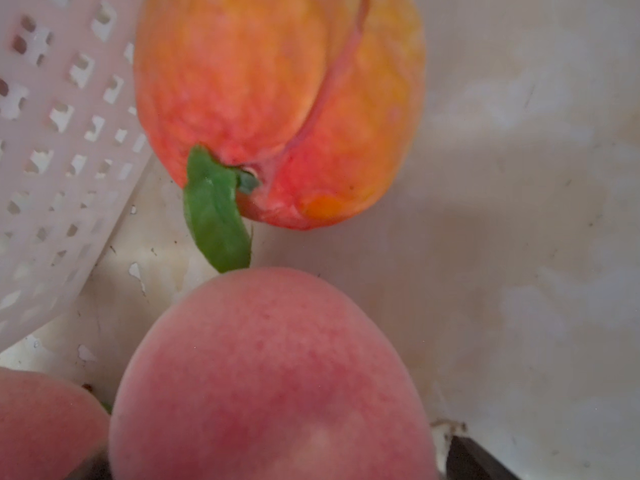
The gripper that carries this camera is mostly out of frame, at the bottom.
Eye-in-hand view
In the gripper's frame of reference, is the orange peach seen at (280, 64) up or down from the jaws' axis, and how much in cm?
Answer: 9 centimetres up
How far ahead of your fingertips is the orange peach seen at (280, 64), counting only the way the gripper faces in cm?
Answer: 1 centimetre
